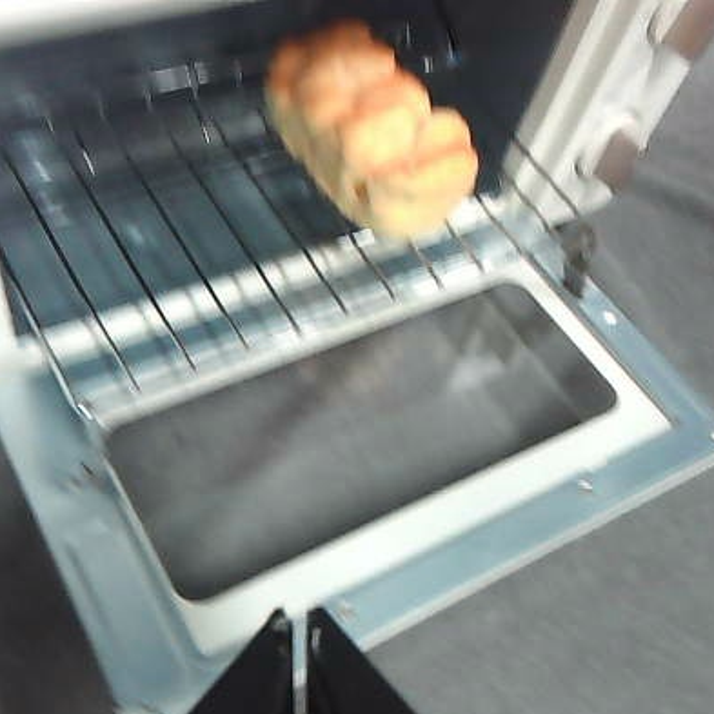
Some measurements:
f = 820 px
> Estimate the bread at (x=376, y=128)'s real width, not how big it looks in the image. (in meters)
0.059 m
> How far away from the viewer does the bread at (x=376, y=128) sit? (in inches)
13.1 in
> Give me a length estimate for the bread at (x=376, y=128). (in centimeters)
10.4 cm
